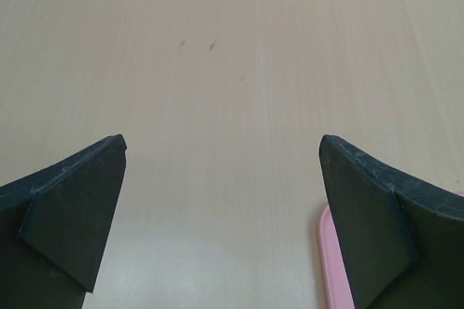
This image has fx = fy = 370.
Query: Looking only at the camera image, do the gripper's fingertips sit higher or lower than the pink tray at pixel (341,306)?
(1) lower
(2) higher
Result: 2
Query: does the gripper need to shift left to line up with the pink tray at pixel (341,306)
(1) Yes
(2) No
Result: 2
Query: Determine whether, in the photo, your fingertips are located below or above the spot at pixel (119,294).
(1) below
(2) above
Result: 2
